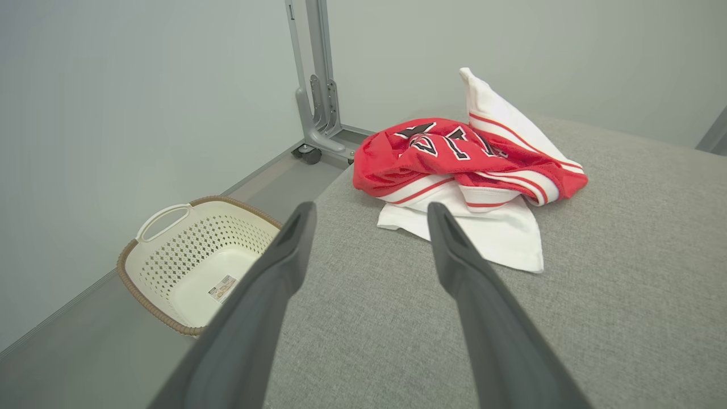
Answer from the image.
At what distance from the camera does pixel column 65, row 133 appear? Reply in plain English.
41.7 cm.
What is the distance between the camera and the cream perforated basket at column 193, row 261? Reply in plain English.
Maybe 63.1 cm.
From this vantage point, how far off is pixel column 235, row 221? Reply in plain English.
63.7 cm or so.
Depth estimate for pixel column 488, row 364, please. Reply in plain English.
Looks like 6.2 cm.
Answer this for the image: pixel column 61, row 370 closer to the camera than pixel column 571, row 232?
nope
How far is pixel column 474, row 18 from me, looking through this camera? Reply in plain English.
It's 63.7 cm away.
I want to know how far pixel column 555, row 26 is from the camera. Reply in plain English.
57.1 cm or so.
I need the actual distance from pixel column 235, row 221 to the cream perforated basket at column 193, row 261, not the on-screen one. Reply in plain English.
I get 13.4 cm.
